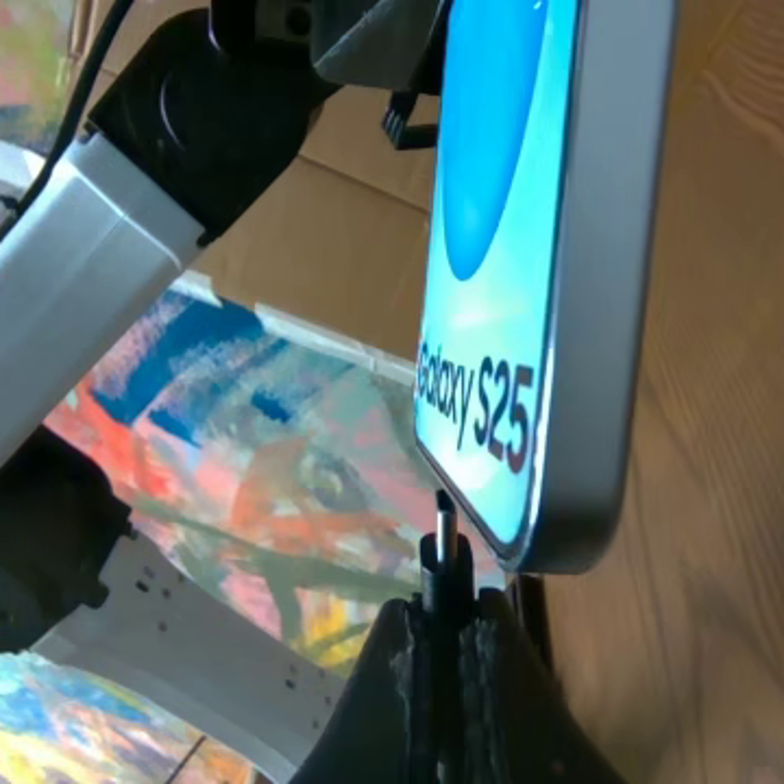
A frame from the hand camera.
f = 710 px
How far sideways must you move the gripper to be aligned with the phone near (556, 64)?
Something like 1.0 centimetres to the right.
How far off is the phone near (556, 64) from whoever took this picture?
Somewhere near 5.2 centimetres.
